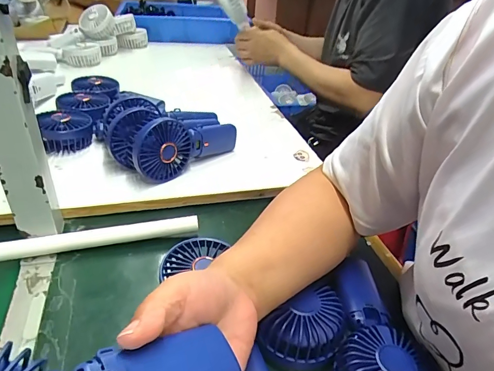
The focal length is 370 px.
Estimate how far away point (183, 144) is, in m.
0.52
